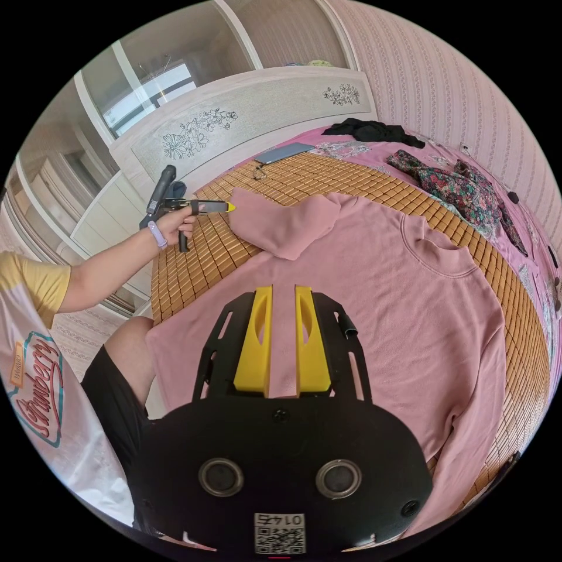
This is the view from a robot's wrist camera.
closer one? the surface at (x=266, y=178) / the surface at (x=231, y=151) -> surface at (x=266, y=178)
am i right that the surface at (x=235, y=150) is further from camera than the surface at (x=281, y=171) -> yep
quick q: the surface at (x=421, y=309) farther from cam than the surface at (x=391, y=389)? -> yep
